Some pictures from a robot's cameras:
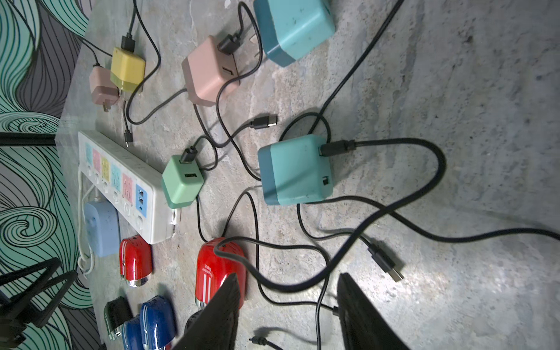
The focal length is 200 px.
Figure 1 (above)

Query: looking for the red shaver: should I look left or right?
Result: left
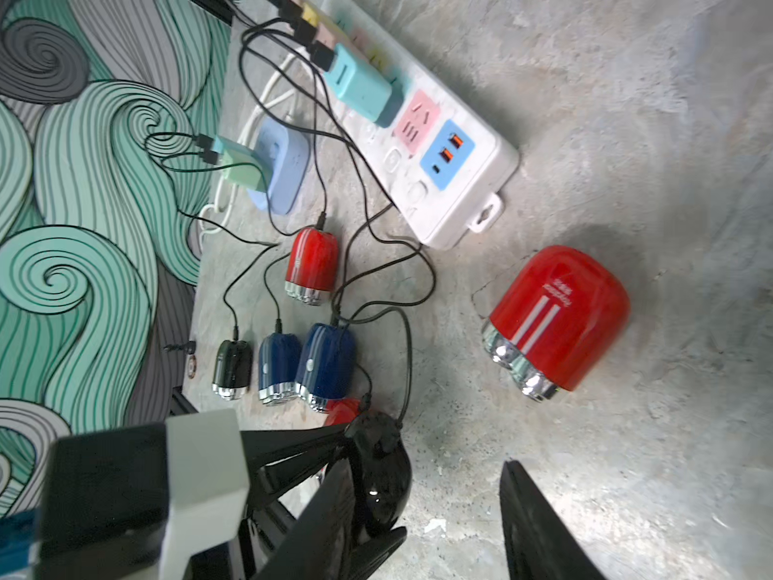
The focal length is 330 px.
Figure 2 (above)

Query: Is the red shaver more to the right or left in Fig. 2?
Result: right
